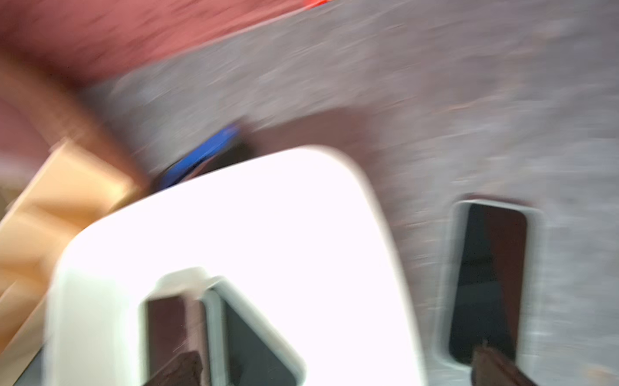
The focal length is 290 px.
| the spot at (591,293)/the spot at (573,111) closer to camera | The spot at (591,293) |
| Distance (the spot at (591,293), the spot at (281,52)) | 432 millimetres |
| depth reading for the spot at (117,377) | 358 millimetres |
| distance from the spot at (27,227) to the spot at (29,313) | 115 millimetres |
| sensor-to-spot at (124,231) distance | 357 millimetres |
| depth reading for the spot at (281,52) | 413 millimetres |
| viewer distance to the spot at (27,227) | 382 millimetres |
